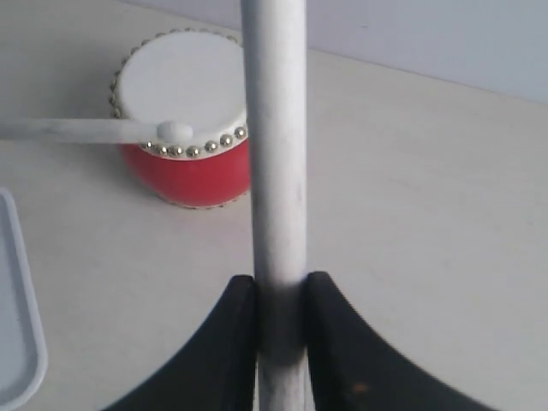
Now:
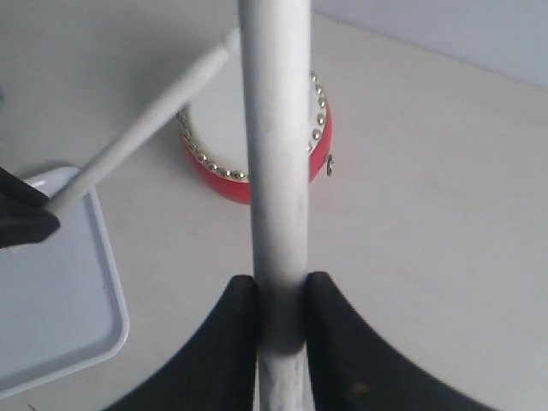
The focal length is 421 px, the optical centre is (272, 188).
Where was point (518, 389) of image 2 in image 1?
[520, 394]
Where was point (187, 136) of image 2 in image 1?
[117, 116]
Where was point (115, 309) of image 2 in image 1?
[29, 345]
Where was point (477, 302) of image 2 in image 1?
[456, 298]
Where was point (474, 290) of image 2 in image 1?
[451, 285]
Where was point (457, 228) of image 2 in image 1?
[422, 220]
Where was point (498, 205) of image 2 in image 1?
[460, 194]
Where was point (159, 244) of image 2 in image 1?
[89, 263]
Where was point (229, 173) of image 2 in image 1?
[165, 149]
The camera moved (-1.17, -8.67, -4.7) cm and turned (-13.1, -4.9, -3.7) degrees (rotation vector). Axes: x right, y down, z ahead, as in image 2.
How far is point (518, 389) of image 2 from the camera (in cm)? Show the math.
In image 1: (520, 394)
Lens distortion: small
Corrected for the turn = (520, 394) rotated by (13.1, 4.9, 3.7) degrees = (536, 308)
Parallax in y = 308 - 389 = -81 px
Pixels from centre = 308 - 188 = 120 px
Depth = (focal length * move down - pixels from centre * move ahead) / parallax = (421 * (-8.67) - 120 * (-4.7)) / (-81) = (-3650.07 - (-564)) / (-81) = -3086.07 / (-81) = 38.1 cm
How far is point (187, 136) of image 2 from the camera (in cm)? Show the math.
In image 1: (117, 116)
Lens distortion: small
Corrected for the turn = (117, 116) rotated by (13.1, 4.9, 3.7) degrees = (156, 5)
Parallax in y = 5 - 136 = -131 px
Pixels from centre = 5 - 188 = -183 px
Depth = (focal length * move down - pixels from centre * move ahead) / parallax = (421 * (-8.67) - (-183) * (-4.7)) / (-131) = (-3650.07 - 860.1) / (-131) = -4510.17 / (-131) = 34.4 cm
